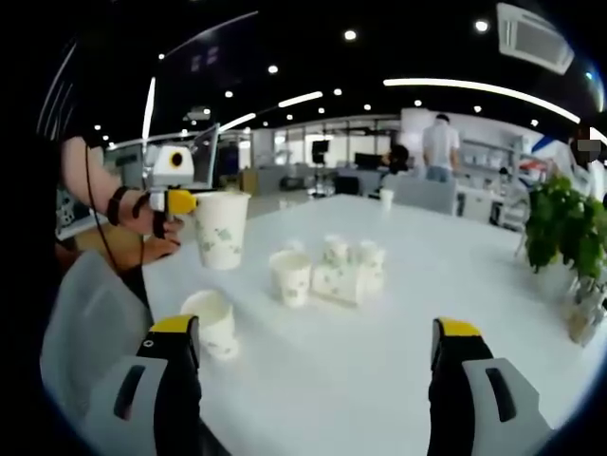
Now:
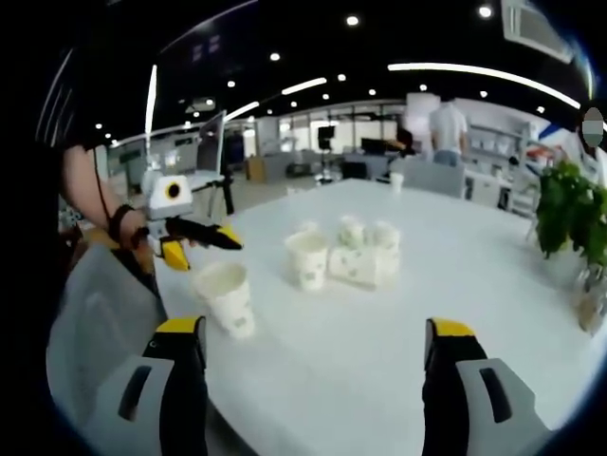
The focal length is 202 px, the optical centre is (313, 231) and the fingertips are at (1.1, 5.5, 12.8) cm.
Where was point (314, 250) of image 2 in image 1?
[297, 268]
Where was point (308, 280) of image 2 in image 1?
[291, 297]
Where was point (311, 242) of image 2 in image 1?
[294, 261]
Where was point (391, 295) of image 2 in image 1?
[374, 313]
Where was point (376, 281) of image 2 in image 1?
[357, 300]
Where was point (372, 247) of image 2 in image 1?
[355, 266]
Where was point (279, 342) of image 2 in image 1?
[259, 357]
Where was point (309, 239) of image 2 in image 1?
[293, 258]
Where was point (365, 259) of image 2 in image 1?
[348, 278]
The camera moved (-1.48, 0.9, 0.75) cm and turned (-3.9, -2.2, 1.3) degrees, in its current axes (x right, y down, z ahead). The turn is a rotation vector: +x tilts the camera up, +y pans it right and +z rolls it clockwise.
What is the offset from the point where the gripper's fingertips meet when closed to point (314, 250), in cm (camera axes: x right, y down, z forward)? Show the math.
Match in image 1: (297, 268)
Lens distortion: small
Without the rotation = (297, 268) rotated by (3.9, 2.2, -1.3) degrees = (306, 254)
Parallax in x = 306 - 314 = -8 px, too small to triangulate
Estimated depth ~ 33.0 cm
Right of the camera = (x - centre x) * depth / focal length = (314 - 313) * 33.0 / 202 = 0.2 cm
Down from the camera = (y - centre y) * depth / focal length = (250 - 231) * 33.0 / 202 = 3.1 cm
From the fingertips = (right, down, depth) - fingertips = (0.2, 3.1, 33.0) - (1.1, 5.5, 12.8) = (-0.9, -2.4, 20.2) cm
Between the fingers? no
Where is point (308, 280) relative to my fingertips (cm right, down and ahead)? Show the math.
Match in image 1: (291, 297)
Lens distortion: small
Without the rotation = (291, 297) rotated by (3.9, 2.2, -1.3) degrees = (300, 282)
Parallax in x = 300 - 308 = -8 px, too small to triangulate
Estimated depth ~ 32.6 cm
Right of the camera ~ -0.7 cm
Down from the camera ~ 8.2 cm
From the fingertips = (right, down, depth) - fingertips = (-0.7, 8.2, 32.6) - (1.1, 5.5, 12.8) = (-1.8, 2.7, 19.8) cm
Between the fingers? no
